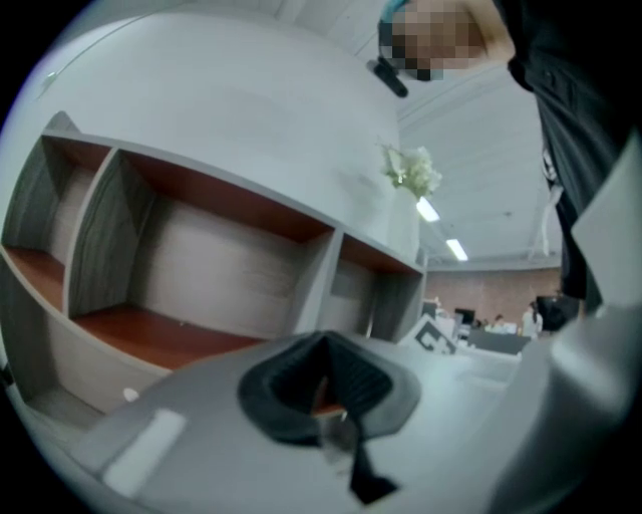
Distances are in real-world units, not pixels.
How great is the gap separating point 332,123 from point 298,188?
0.289m

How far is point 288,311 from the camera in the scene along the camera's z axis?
254 millimetres

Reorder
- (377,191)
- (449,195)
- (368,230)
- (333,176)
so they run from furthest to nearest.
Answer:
(449,195)
(377,191)
(368,230)
(333,176)

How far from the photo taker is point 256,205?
0.569 feet

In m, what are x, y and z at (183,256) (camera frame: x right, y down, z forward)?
(-0.232, 0.000, 0.200)

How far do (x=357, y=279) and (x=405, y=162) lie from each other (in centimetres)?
33.6

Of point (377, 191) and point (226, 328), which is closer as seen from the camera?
point (226, 328)

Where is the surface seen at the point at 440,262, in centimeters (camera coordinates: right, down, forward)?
(366.8, 18.8, 397.5)

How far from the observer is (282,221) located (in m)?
0.208

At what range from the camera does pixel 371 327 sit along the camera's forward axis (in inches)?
15.05

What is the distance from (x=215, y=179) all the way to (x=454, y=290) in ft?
17.148

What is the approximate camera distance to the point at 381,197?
47.5 cm

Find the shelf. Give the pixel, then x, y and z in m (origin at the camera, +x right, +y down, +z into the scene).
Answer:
(232, 262), at (-0.154, 0.010, 0.237)

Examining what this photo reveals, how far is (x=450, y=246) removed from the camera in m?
2.547

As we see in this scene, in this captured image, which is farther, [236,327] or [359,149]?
[359,149]

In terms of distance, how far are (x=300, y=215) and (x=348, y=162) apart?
0.342 metres

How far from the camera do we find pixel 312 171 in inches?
13.39

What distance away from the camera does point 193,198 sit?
181mm
